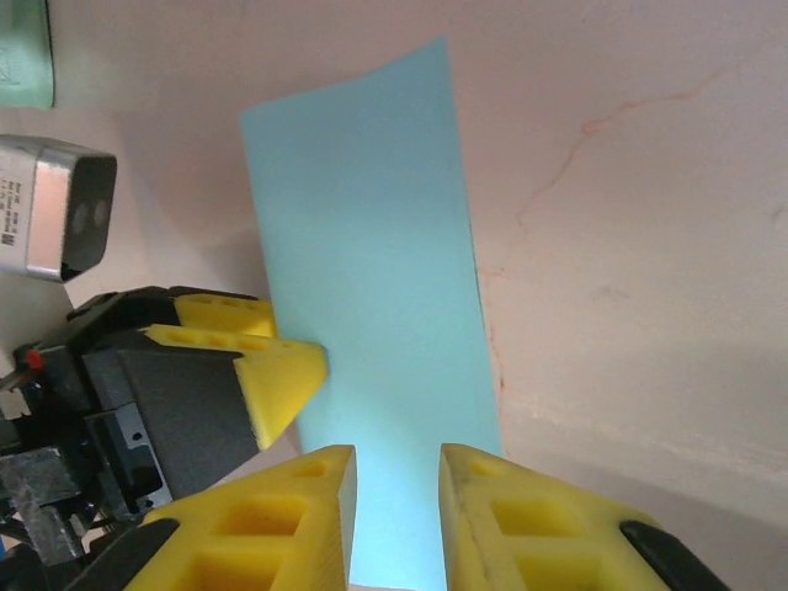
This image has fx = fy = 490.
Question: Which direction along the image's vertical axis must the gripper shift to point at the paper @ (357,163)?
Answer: up

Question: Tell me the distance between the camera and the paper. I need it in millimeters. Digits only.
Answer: 173

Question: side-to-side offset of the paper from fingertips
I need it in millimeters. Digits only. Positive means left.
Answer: +15

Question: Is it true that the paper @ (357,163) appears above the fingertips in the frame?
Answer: yes

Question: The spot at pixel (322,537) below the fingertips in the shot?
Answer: yes

